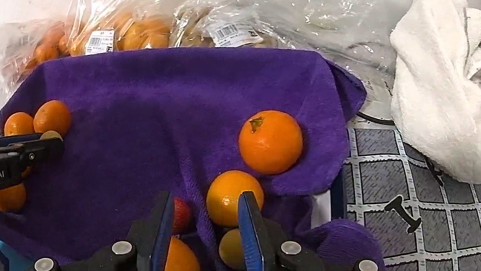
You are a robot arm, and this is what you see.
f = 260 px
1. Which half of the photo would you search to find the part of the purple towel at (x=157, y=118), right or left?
left
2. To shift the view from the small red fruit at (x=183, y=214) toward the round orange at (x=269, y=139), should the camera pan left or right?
right
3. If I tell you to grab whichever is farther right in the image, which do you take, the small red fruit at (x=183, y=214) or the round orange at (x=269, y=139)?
the round orange
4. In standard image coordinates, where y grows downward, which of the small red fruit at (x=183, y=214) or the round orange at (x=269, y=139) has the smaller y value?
the round orange
